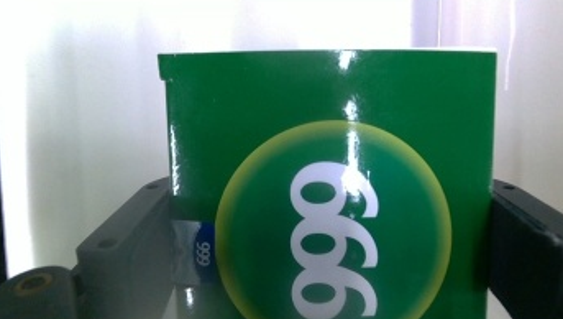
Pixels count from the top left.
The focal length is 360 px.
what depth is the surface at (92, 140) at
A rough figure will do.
23 cm
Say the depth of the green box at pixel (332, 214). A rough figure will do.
8 cm
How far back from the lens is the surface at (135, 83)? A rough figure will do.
23 cm
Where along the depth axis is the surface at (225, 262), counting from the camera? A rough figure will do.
8 cm
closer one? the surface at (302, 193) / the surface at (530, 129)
the surface at (302, 193)
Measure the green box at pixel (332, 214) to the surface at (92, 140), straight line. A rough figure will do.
20 cm
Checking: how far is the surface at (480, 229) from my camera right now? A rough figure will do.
8 cm
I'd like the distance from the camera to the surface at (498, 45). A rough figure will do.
22 cm
